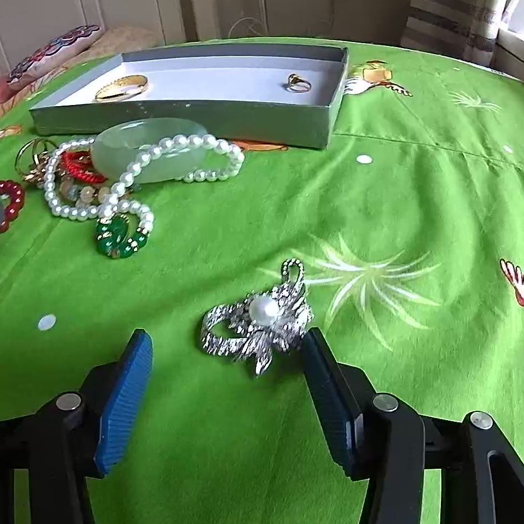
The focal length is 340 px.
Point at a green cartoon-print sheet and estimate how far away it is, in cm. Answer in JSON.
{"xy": [456, 230], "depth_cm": 15.1}
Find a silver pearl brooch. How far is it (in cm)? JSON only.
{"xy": [271, 319], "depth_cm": 12.5}
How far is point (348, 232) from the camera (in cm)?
16.1
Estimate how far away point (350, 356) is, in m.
0.119
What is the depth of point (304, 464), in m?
0.097
